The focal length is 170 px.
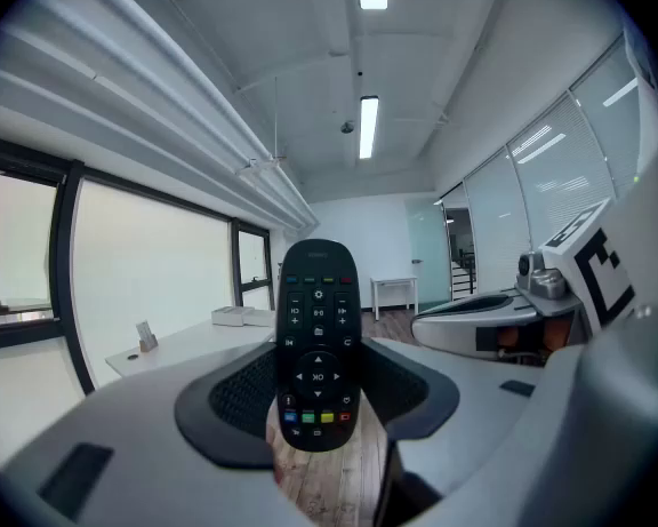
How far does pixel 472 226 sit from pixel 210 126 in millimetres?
3596

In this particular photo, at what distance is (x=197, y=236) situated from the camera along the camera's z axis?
139.6cm

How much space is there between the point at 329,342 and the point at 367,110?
239.7 centimetres

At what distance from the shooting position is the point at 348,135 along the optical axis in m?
2.495

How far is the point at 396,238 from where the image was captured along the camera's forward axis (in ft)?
11.211

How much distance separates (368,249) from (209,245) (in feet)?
9.297

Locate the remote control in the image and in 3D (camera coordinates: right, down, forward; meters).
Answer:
[318, 344], at (-0.005, 0.044, 0.088)

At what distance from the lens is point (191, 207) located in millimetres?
1256

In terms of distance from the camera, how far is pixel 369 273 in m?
3.511

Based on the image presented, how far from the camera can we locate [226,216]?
5.819 feet

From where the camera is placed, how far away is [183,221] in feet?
4.026

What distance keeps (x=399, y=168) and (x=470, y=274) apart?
2.876m

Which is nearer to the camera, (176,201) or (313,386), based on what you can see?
(313,386)

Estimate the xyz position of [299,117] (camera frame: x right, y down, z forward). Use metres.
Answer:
(-0.395, -2.146, 2.035)

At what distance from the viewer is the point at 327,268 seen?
97 mm

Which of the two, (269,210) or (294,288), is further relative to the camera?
(269,210)

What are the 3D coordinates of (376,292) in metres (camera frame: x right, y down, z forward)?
(0.857, 0.516, 3.058)
